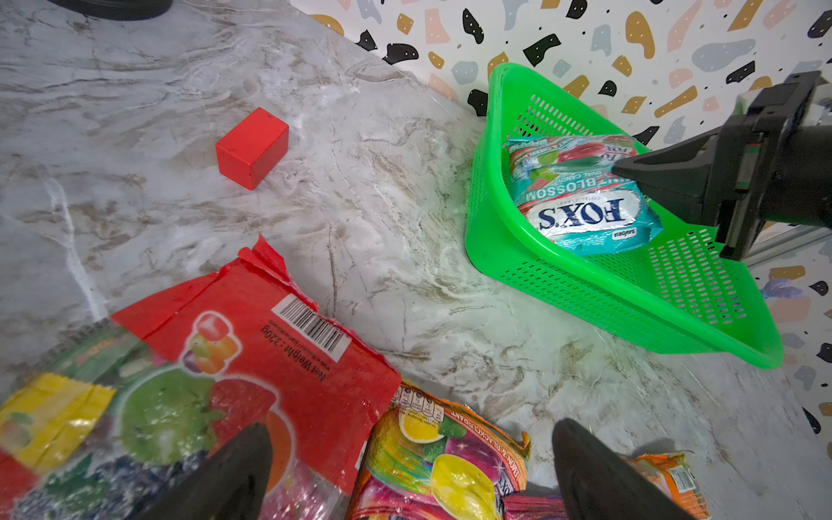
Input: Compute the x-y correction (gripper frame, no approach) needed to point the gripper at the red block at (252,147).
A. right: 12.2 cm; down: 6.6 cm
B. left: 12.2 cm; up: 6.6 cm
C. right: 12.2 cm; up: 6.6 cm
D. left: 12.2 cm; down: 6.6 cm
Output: B
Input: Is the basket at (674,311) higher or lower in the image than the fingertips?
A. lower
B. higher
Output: B
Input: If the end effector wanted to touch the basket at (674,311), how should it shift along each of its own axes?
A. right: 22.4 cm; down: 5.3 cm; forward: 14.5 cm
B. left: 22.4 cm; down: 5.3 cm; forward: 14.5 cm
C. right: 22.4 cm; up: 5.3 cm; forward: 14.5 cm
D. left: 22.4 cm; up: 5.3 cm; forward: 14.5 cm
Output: A
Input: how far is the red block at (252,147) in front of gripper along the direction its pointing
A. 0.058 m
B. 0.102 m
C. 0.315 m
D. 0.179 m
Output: D
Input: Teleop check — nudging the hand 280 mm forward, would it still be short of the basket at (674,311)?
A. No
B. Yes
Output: A
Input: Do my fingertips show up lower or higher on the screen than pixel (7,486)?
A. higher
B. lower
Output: A
